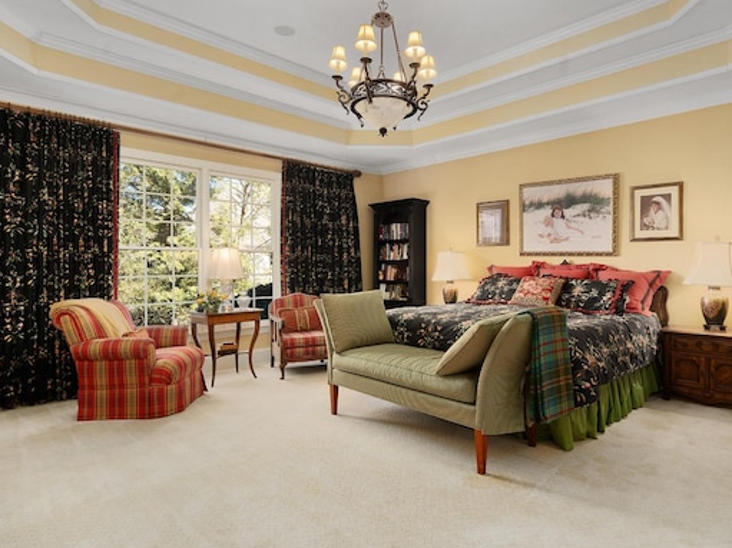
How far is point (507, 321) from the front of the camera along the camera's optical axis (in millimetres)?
2581

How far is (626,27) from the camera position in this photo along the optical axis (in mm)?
3573

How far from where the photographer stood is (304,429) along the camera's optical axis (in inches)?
133

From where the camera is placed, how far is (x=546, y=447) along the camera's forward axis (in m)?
2.93

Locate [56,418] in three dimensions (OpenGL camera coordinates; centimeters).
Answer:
(-239, -112, -381)

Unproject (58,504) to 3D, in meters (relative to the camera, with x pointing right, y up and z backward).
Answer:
(-1.50, -1.13, -2.41)

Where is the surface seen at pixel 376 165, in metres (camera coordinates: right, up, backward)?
(0.17, 1.62, -6.94)

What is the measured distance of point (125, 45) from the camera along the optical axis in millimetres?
3929

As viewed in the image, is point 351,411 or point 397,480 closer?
point 397,480

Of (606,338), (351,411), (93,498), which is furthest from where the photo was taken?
(351,411)

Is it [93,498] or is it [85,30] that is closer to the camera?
[93,498]

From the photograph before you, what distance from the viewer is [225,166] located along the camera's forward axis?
562 cm

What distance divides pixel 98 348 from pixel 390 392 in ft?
7.32

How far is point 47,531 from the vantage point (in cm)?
217

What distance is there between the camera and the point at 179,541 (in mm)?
2052

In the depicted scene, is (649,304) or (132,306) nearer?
(649,304)

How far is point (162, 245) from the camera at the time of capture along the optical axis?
5.24m

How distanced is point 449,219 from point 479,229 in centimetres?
53

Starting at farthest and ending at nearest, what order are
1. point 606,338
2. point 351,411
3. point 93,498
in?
point 351,411 → point 606,338 → point 93,498

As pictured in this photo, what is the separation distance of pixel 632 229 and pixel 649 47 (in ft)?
5.45

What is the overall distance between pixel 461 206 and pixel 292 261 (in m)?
2.32

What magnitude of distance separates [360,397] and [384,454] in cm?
129

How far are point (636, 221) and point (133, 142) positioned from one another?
514cm
